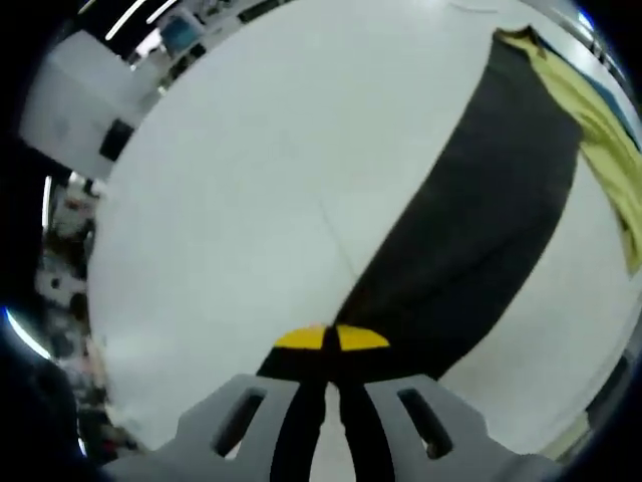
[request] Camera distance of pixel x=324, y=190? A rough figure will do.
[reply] About 16 cm
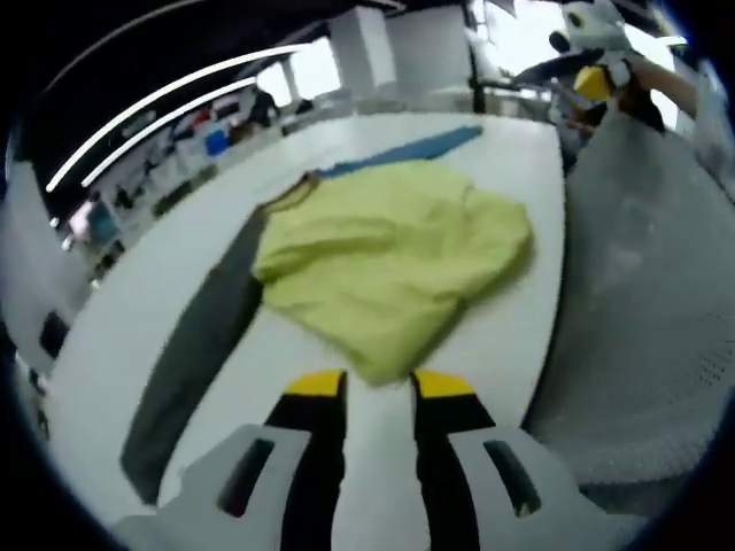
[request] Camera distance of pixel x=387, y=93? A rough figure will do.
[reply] About 356 cm
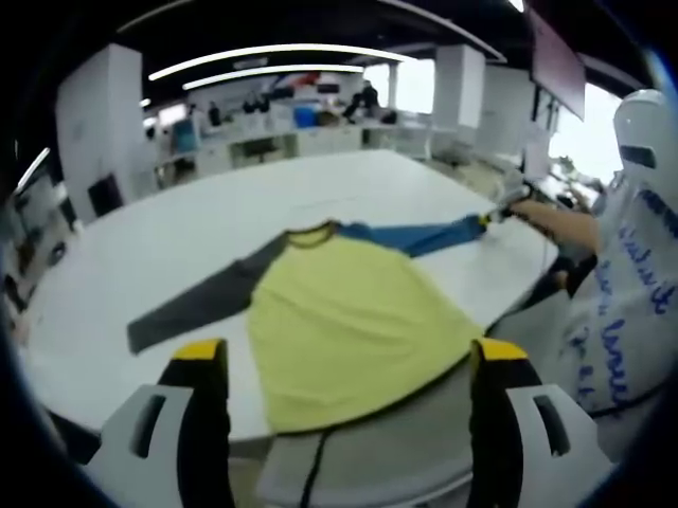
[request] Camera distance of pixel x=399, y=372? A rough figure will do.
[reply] About 29 cm
